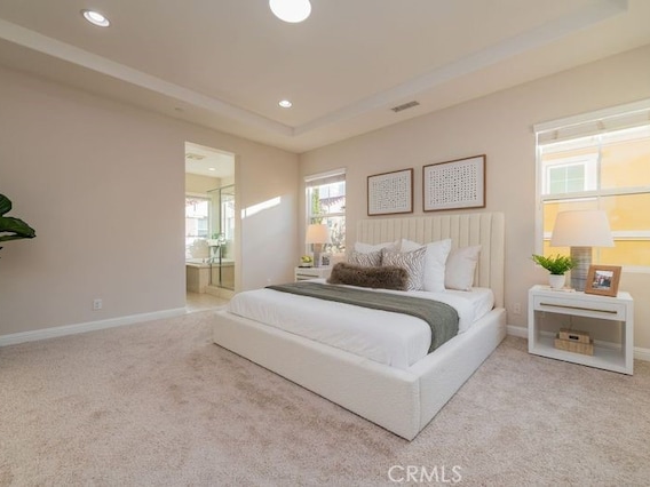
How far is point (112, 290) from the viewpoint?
12.0 ft

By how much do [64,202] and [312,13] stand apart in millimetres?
3146

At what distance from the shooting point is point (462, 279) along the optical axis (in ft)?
9.93

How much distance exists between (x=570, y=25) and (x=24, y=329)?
559cm

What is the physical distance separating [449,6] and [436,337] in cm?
242

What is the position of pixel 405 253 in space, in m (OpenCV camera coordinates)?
(0.84, 0.10, 3.06)

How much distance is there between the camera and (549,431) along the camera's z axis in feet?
5.16

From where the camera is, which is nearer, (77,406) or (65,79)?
(77,406)

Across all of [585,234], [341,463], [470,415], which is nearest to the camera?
[341,463]

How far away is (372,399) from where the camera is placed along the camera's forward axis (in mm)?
1671

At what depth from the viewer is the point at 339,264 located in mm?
3283

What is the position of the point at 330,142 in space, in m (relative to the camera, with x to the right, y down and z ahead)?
(0.10, -1.67, 4.99)

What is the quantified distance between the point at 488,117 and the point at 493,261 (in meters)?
1.61

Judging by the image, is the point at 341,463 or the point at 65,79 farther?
the point at 65,79

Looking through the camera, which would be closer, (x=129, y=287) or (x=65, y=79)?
(x=65, y=79)

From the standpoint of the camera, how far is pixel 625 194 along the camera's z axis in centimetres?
257

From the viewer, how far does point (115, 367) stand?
251cm

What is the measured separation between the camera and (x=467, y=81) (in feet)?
9.82

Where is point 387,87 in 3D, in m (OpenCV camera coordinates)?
(0.73, -1.80, 3.45)

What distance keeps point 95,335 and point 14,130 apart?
2.16 meters

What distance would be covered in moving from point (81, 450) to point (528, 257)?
12.2ft

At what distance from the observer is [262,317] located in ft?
8.41

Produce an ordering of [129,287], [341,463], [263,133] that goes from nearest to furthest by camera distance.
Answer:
[341,463] < [129,287] < [263,133]
